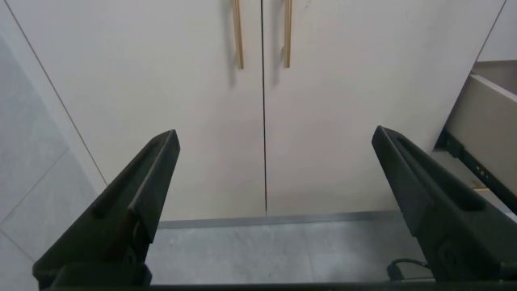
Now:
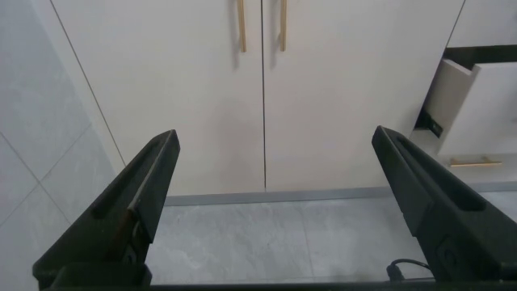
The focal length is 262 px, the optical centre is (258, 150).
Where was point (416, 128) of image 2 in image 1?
[436, 149]
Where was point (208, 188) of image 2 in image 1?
[203, 213]
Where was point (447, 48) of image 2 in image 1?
[476, 63]
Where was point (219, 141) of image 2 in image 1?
[214, 164]
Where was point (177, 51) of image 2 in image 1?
[163, 67]
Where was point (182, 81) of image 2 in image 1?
[170, 100]
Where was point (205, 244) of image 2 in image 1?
[200, 275]
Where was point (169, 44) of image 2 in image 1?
[153, 60]
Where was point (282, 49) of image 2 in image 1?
[286, 66]
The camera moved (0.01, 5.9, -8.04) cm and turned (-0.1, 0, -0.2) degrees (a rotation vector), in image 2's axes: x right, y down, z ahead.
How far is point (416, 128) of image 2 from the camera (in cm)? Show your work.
Same point in image 1: (436, 149)
Lens distortion: small
With the camera's turn undone = (436, 149) rotated by (0.1, 0, 0.2) degrees = (436, 149)
Parallax in y = 149 − 128 = 21 px
Pixels from centre = 149 − 150 = -1 px
Depth = (focal length × move down − pixels from centre × move ahead) / parallax = (262 × 5.9 − (-1) × (-8.04)) / 21 = (1545.8 − 8.04) / 21 = 1537.76 / 21 = 73.2 cm
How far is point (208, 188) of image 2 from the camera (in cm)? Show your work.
Same point in image 1: (203, 213)
Lens distortion: small
With the camera's turn undone = (203, 213) rotated by (0.1, 0, 0.2) degrees = (203, 212)
Parallax in y = 212 − 188 = 24 px
Pixels from centre = 212 − 150 = 62 px
Depth = (focal length × move down − pixels from centre × move ahead) / parallax = (262 × 5.9 − 62 × (-8.04)) / 24 = (1545.8 − (-498.48)) / 24 = 2044.28 / 24 = 85.2 cm
